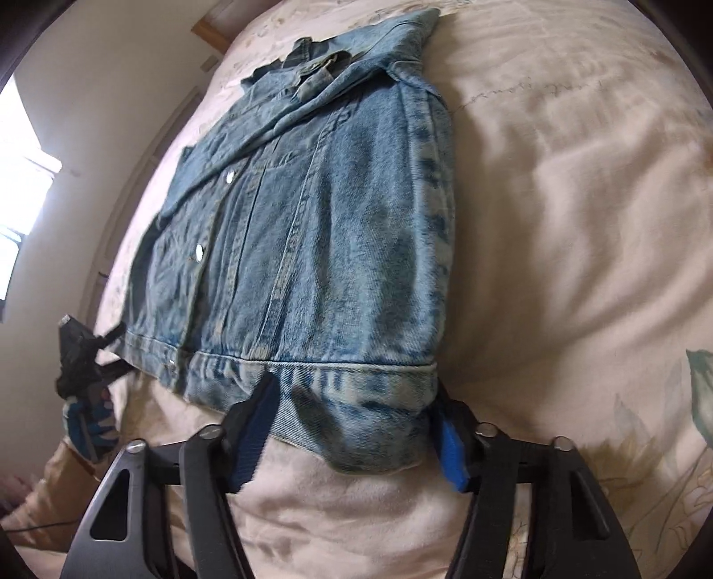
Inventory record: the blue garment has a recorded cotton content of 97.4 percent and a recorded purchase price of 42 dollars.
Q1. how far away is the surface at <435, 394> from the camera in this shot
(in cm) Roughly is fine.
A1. 9

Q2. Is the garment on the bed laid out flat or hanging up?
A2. Laid out mostly flat

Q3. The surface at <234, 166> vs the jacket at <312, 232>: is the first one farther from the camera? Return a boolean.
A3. True

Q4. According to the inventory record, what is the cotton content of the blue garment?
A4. The recorded cotton content of the blue garment is 97.4 percent.

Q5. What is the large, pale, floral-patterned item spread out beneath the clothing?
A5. It appears to be a bed covering, such as a sheet or bedspread.

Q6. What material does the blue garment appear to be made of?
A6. The blue garment appears to be made of denim.

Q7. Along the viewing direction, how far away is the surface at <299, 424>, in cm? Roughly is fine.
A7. 11

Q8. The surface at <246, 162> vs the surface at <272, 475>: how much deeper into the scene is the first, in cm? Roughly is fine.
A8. 13

